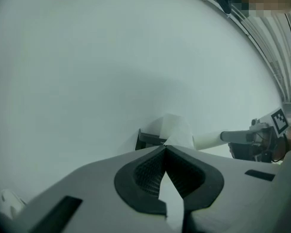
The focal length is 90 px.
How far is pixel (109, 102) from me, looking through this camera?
Roughly 36.2 centimeters.
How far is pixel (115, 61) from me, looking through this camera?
Roughly 35.5 centimeters.
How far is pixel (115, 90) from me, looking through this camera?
Roughly 36.3 centimeters.
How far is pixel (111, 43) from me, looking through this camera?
Roughly 34.5 centimeters.
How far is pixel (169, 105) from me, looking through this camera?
Roughly 39.9 centimeters.
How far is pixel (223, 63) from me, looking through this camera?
Roughly 45.2 centimeters.
